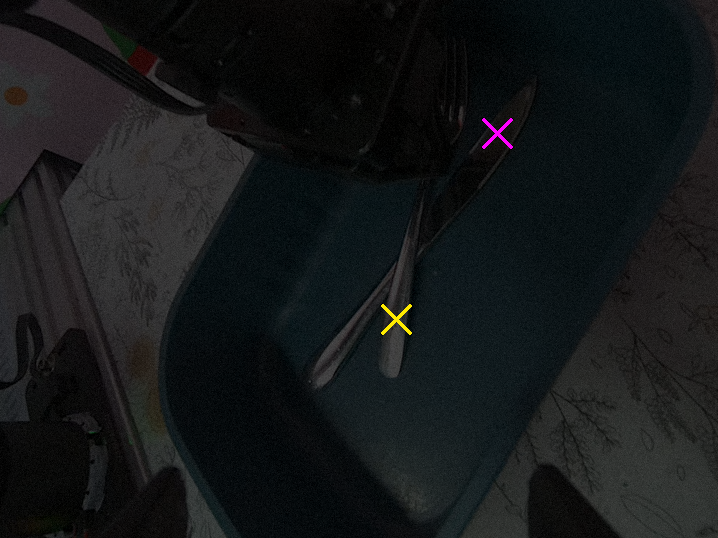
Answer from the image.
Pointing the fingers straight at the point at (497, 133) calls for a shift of 0.072 m right and 0.009 m up.
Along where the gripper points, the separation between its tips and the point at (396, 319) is 0.135 m.
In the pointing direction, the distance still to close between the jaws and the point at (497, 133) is 0.174 m.
